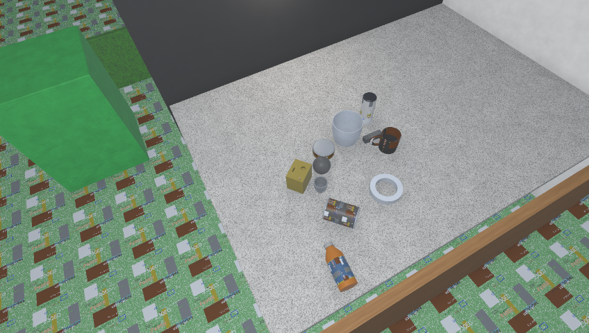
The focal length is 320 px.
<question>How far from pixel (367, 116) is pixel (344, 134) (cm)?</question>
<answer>About 16.2 cm.</answer>
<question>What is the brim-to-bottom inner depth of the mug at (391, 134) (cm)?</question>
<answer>About 7.6 cm.</answer>
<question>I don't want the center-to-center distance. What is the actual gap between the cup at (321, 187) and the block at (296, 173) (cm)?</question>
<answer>About 2.5 cm.</answer>
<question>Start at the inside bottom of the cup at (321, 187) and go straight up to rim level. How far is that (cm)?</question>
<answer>About 4.0 cm.</answer>
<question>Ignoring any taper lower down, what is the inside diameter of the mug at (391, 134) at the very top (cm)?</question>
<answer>About 7.0 cm.</answer>
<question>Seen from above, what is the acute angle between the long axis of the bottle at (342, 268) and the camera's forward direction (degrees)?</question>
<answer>About 18°.</answer>
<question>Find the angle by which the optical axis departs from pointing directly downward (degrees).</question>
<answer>About 35°.</answer>
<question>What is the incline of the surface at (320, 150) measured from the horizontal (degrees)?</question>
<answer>About 2°.</answer>
